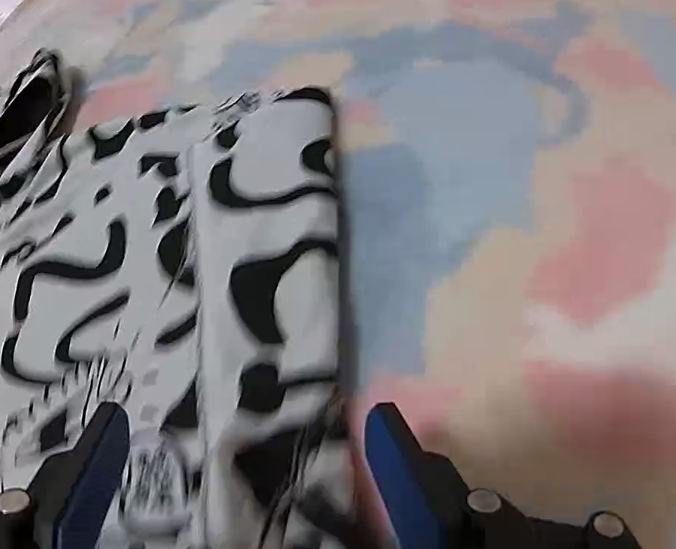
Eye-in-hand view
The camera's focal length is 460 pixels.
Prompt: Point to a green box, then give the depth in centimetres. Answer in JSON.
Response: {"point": null, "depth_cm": null}

Prompt: Locate the garment and estimate the distance from the camera (centimetres). Answer in JSON.
Response: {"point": [267, 239], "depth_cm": 21.2}

